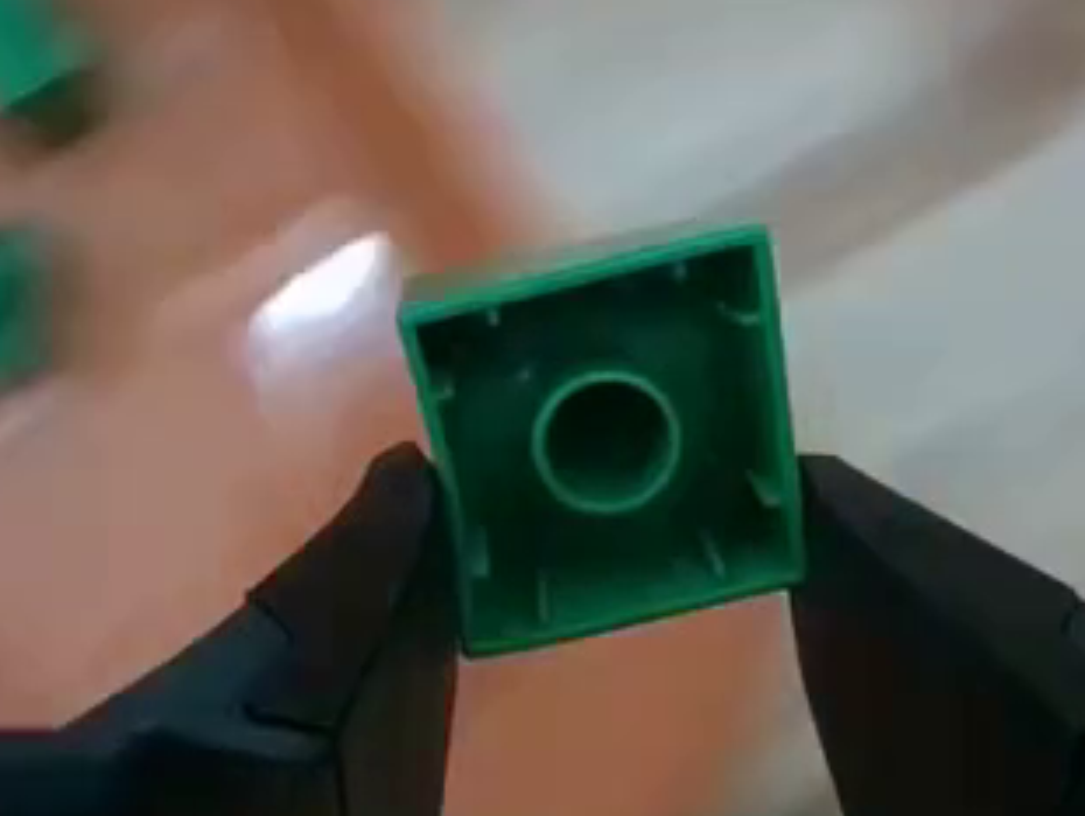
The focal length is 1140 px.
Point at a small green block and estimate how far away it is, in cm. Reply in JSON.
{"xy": [596, 369], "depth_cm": 9.7}
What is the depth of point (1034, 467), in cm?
26.9
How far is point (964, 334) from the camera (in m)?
0.272
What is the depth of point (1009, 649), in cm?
6.9
